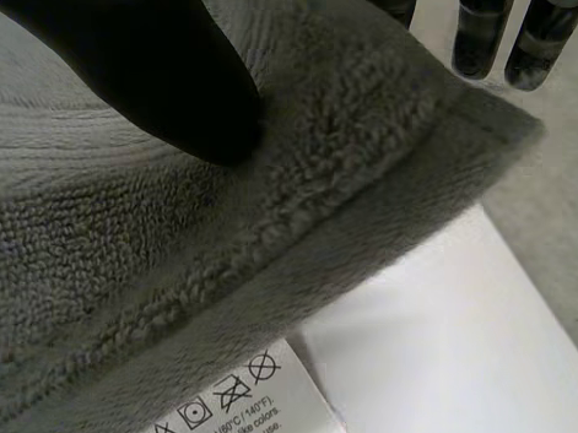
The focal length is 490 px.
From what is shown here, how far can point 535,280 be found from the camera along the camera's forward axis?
1.724 feet

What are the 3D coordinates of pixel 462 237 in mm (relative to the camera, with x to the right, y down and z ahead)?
(176, 21, 481)

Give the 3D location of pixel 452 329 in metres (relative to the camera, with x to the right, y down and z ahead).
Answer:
(0.125, 0.087, 0.362)

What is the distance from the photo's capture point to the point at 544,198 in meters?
0.521

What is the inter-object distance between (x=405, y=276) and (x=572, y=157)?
0.910ft

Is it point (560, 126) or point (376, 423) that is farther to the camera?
point (560, 126)

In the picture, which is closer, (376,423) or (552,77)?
(376,423)

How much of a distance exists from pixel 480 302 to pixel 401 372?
15.4 cm

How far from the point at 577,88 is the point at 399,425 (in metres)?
0.419

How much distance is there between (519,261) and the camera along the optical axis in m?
0.538

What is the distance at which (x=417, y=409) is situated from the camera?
29.3 cm

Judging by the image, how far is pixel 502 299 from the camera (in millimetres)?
451

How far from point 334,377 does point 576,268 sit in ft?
1.183

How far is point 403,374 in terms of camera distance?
301 millimetres

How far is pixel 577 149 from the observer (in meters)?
0.497

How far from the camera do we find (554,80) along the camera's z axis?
0.515 metres
